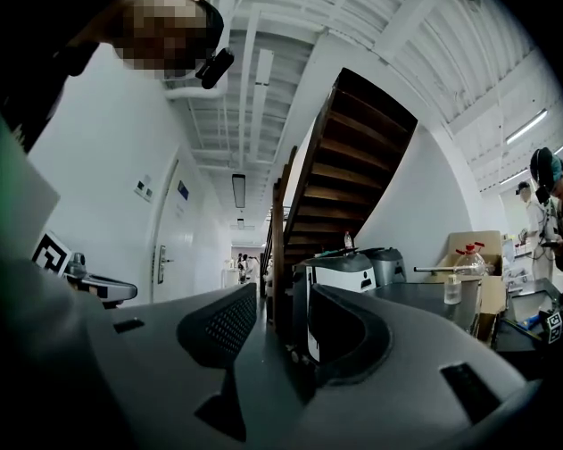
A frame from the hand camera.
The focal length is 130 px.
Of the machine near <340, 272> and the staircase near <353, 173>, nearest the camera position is the machine.
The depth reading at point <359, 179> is 4.8 feet.
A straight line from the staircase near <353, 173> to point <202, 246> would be 8.3 feet long.
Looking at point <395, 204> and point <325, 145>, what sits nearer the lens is point <325, 145>.
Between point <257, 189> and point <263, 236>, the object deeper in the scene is point <263, 236>.
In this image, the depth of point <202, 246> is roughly 6.9 feet.
